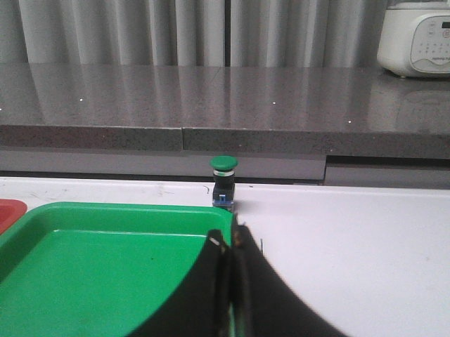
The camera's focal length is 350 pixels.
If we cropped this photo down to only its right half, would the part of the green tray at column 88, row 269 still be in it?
No.
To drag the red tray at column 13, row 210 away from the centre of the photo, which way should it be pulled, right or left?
Left.
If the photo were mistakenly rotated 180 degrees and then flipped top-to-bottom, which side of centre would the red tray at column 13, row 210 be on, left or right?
Right.
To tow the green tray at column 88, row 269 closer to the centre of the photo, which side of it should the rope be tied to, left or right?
Right.
